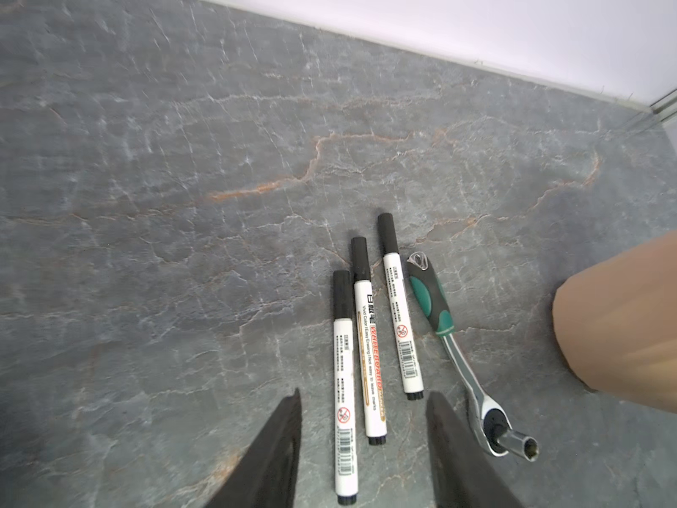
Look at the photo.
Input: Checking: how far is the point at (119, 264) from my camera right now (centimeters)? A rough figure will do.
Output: 19
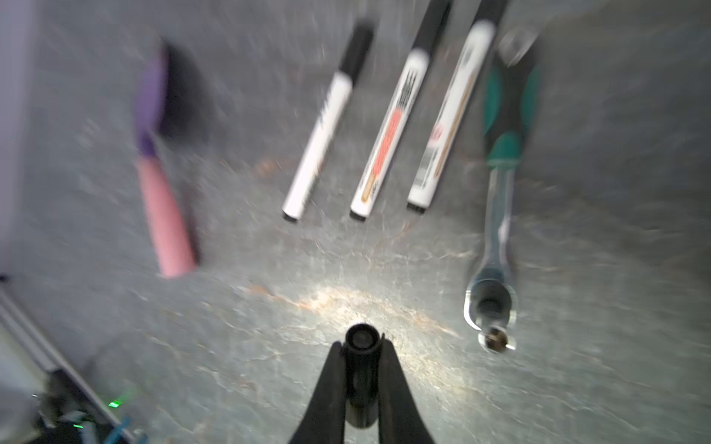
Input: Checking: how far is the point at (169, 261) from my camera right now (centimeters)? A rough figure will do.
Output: 22
